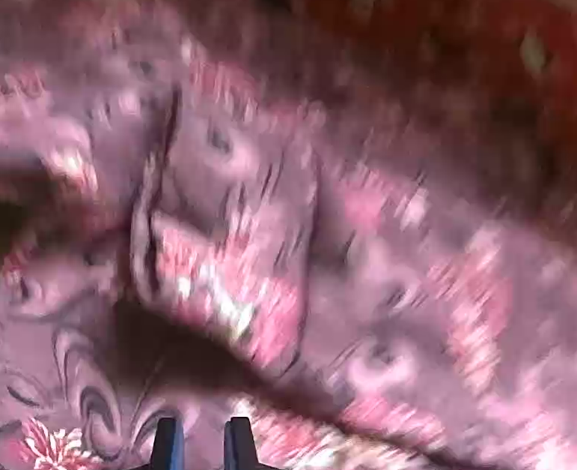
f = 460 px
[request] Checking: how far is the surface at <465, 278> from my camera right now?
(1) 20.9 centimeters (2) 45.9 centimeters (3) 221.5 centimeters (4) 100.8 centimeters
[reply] 1
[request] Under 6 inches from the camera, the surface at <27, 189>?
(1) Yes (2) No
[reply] 1
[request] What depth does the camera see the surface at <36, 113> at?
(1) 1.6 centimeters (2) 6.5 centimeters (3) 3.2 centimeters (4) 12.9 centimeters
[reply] 4
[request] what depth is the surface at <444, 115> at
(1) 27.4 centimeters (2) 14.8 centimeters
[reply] 1
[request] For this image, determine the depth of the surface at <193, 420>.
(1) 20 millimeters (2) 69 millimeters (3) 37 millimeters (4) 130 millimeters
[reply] 4
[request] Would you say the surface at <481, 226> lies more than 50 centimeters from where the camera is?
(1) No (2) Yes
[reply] 1
